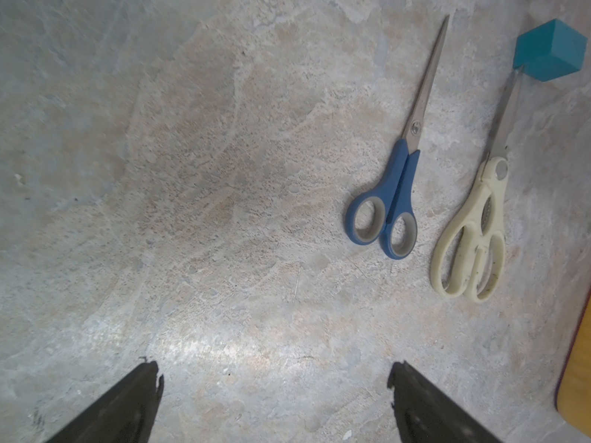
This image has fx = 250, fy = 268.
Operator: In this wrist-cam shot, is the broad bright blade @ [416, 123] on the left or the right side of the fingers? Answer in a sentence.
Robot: The broad bright blade @ [416, 123] is positioned to the gripper's right.
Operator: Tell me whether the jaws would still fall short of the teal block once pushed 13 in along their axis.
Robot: no
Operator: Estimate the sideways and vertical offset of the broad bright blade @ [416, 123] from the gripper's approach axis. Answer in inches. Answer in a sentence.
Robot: To line the gripper up with the broad bright blade @ [416, 123] in its own frame, it should move 4.0 in right and 2.8 in up.
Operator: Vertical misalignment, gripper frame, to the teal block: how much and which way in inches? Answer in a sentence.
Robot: The end-effector-frame vertical offset from the gripper line to the teal block comes out to 4.6 in up.
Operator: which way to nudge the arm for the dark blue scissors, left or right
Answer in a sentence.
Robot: Relative to the end effector, the dark blue scissors falls on the right.
